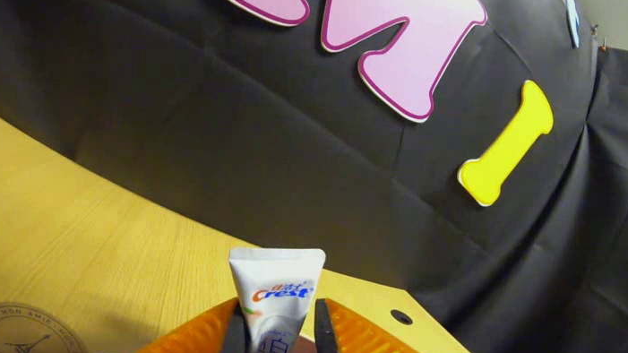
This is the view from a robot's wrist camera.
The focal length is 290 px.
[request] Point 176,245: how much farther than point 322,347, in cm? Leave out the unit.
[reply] 23.6
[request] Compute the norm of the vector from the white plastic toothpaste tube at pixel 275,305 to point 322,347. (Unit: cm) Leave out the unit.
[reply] 2.9
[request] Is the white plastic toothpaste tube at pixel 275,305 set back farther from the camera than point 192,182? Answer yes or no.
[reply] no
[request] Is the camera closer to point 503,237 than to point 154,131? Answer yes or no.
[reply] no
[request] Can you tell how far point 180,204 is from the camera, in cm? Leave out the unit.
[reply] 39.7
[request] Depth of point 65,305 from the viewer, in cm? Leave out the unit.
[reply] 13.9
